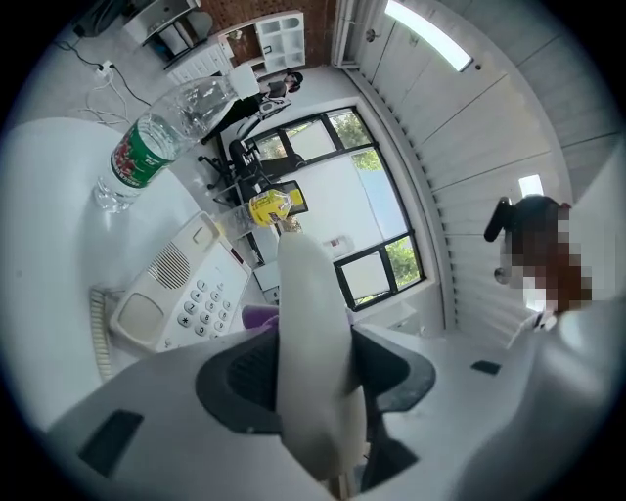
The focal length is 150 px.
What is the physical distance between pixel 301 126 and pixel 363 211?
1.97 m

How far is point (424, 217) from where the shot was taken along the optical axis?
2066 millimetres

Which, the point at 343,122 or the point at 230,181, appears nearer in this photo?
the point at 230,181

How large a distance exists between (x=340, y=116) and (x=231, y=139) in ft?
6.71

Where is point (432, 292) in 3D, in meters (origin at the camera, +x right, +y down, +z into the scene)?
(2.132, 0.716, 2.197)

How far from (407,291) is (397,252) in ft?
2.35

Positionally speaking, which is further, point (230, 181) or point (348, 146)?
point (348, 146)

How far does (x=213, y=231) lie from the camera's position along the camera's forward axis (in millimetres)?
229

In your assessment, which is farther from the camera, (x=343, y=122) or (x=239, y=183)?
(x=343, y=122)

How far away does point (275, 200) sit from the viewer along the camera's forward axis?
0.844 feet

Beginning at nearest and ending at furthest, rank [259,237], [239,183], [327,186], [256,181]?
[239,183]
[256,181]
[259,237]
[327,186]

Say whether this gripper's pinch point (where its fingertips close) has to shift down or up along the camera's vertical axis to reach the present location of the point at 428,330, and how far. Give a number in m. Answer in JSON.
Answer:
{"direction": "down", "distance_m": 1.484}

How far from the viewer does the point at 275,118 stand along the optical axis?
6.345 feet

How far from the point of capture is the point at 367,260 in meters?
2.46

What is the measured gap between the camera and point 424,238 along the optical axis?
7.071ft

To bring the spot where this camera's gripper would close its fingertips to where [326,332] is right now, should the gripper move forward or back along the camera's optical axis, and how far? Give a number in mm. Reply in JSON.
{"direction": "back", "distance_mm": 29}

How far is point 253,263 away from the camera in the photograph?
1960mm

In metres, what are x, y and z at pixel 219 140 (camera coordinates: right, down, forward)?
(-1.587, -1.873, 1.843)

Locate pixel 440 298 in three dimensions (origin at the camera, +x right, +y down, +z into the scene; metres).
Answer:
(2.380, 0.880, 2.217)

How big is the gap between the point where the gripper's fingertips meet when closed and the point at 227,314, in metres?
0.19

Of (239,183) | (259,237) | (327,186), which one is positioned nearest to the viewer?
(239,183)

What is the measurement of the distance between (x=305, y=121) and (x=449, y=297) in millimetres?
4203

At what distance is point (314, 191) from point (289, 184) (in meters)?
0.62

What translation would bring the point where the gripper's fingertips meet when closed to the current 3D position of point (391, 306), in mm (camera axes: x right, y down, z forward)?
(1239, 828, 2042)

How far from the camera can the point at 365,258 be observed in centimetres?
245.7

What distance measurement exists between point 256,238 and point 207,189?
2.974 ft

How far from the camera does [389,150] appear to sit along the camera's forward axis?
2.01 metres
